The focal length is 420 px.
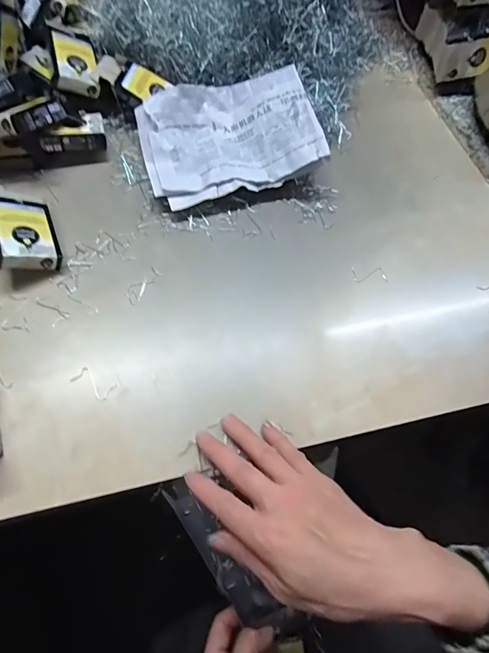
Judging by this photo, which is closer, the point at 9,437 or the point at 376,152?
the point at 9,437

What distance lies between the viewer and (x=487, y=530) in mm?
831

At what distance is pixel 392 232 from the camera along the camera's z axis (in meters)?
0.454

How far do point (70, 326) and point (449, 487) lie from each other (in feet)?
2.742

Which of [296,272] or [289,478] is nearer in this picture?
[289,478]

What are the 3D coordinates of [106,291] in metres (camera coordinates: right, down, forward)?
(-0.133, -0.034, 0.402)

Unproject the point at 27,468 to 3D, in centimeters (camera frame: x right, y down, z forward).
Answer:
(-16.7, 10.9, 32.0)

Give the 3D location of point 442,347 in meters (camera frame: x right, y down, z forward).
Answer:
(0.191, 0.020, 0.402)

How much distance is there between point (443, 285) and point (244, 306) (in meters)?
0.214

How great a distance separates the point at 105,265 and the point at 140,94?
0.219 metres

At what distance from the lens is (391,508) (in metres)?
0.912

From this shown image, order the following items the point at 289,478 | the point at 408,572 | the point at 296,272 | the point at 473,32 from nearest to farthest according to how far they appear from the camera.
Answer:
the point at 408,572
the point at 289,478
the point at 296,272
the point at 473,32

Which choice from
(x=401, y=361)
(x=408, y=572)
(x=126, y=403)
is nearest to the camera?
(x=408, y=572)

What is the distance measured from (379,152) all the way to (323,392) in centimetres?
33.2

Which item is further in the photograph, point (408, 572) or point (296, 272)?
point (296, 272)

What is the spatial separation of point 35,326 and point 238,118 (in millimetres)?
324

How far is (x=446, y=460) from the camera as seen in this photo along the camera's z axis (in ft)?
2.866

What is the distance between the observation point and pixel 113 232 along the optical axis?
0.433 meters

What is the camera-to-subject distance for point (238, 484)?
0.988 ft

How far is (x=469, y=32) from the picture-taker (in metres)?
0.535

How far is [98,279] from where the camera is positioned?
1.335ft

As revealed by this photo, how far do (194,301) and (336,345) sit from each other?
142 mm

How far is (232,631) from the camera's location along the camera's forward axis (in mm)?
375
